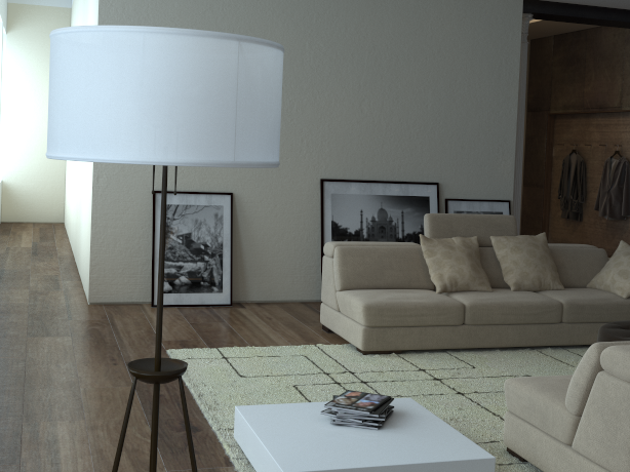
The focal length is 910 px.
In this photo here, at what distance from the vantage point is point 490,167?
8.83 m

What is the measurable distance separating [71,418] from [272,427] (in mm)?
1225

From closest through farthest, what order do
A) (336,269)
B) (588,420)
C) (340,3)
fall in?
(588,420) < (336,269) < (340,3)

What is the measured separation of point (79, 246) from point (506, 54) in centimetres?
482

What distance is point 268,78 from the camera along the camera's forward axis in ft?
8.57

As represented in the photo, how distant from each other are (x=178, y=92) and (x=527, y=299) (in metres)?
4.73

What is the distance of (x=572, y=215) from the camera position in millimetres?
11119

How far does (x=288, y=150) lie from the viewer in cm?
823

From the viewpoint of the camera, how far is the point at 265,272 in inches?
326

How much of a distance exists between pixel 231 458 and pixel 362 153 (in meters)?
4.69

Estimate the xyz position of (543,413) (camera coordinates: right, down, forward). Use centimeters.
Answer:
(100, 77, 401)

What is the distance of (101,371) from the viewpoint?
18.5 ft

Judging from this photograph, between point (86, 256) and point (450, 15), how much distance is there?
4.06 metres

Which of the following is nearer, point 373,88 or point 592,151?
point 373,88

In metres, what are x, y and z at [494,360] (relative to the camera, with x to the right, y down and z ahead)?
(1.22, 0.85, 6.24)

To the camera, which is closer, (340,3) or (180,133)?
(180,133)

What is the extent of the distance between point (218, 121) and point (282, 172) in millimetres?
5752

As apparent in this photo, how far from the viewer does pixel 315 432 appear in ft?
13.2

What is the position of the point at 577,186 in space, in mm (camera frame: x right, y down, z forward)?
(3219, -611, 11081)

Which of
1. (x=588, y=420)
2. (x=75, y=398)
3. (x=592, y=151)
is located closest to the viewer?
(x=588, y=420)

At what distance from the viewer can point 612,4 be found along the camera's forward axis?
9.00 m

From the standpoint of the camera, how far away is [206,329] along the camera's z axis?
23.0 feet

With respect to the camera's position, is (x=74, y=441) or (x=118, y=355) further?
(x=118, y=355)
